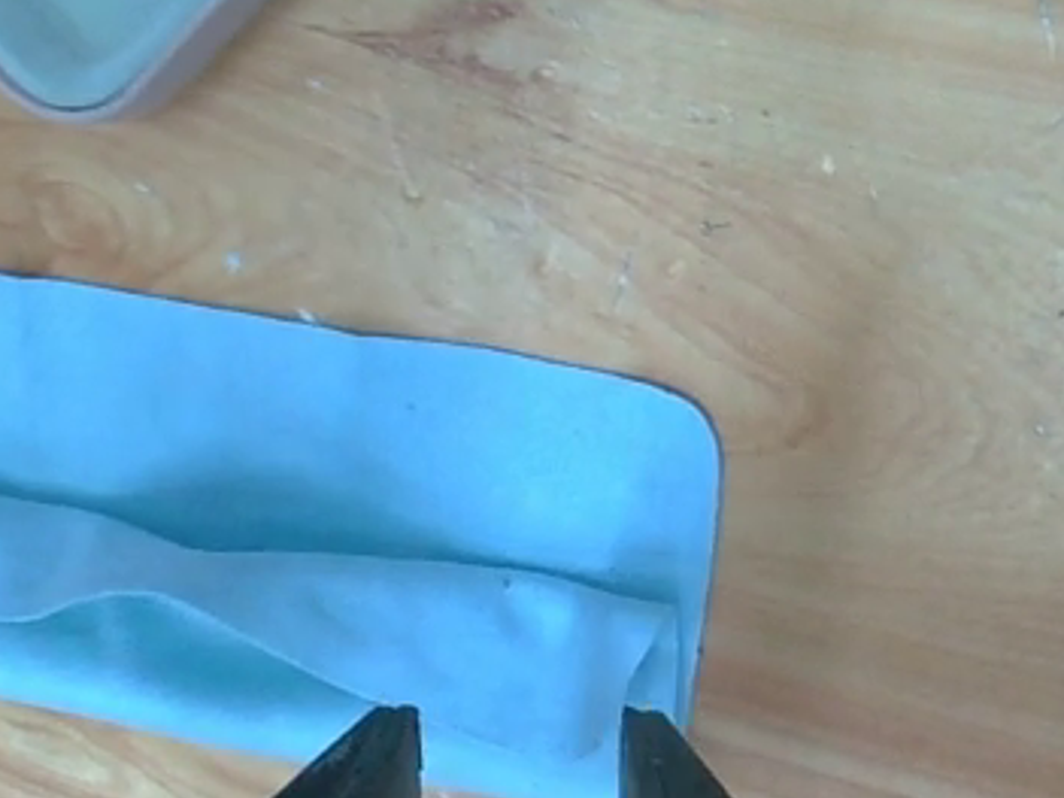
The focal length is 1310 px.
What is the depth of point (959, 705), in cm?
18.5
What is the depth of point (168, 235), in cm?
18.9
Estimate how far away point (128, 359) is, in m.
0.20
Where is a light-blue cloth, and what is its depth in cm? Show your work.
Location: (216, 526)
Edges: (228, 745), (305, 324)
Size in the image = sqrt((305 - 228)^2 + (745 - 324)^2) = 428 px
Real size ≈ 6.6 cm
Depth = focal length * real size / size in the image = 1310 * 6.6 / 428 = 20.2 cm
